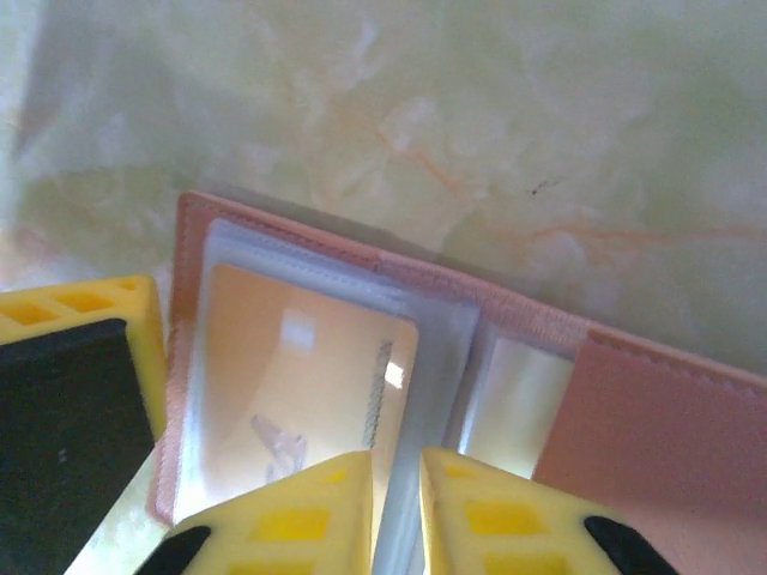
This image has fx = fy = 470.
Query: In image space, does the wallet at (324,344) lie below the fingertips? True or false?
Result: false
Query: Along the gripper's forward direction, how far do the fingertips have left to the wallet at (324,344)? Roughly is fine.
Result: 0.03 m
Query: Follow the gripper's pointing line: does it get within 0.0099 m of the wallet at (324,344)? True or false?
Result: false
